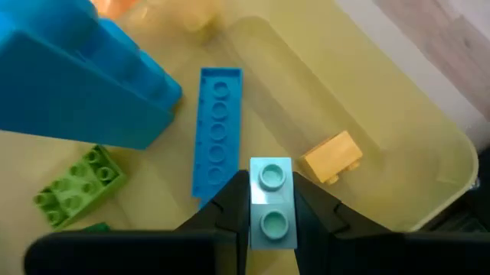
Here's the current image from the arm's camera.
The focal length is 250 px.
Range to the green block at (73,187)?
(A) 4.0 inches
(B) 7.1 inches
B
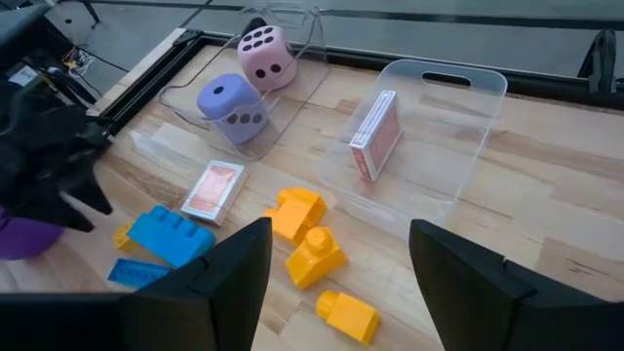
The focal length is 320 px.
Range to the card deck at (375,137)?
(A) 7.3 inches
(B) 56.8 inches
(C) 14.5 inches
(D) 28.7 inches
C
